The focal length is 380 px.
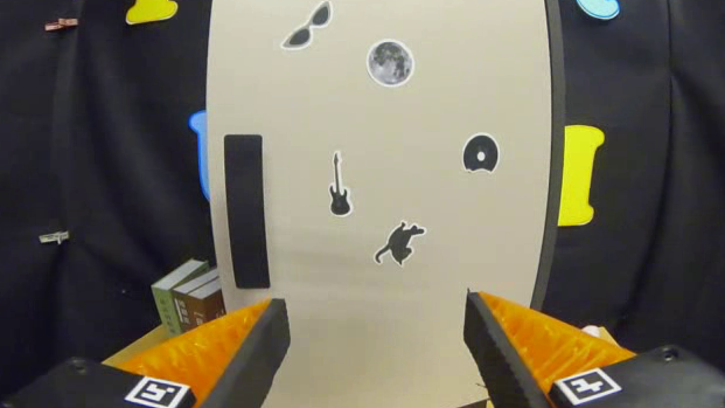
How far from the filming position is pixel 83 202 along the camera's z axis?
2.736ft

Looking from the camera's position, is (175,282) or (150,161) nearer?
(175,282)

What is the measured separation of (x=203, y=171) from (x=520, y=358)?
0.850 meters

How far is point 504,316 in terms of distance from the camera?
0.135 m

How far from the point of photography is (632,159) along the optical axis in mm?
771

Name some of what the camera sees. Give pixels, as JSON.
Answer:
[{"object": "black vertical handle", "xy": [244, 209]}, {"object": "tall white cabinet", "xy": [383, 170]}, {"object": "dark side panel", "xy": [553, 98]}]

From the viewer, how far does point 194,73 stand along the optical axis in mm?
769

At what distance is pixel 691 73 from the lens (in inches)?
25.11

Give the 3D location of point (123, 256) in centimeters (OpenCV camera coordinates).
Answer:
(-64.5, 19.4, 89.3)

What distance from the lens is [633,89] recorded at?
2.374ft

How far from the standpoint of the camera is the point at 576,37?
699 millimetres

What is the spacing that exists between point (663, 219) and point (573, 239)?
0.276 metres

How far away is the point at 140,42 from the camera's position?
0.744 meters

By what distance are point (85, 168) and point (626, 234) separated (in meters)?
1.419

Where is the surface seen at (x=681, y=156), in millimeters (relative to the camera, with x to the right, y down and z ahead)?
(804, -92, 717)

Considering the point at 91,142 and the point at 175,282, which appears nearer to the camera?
the point at 175,282

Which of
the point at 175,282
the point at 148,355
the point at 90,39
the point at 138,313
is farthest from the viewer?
the point at 138,313

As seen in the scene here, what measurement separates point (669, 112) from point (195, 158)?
1189 millimetres
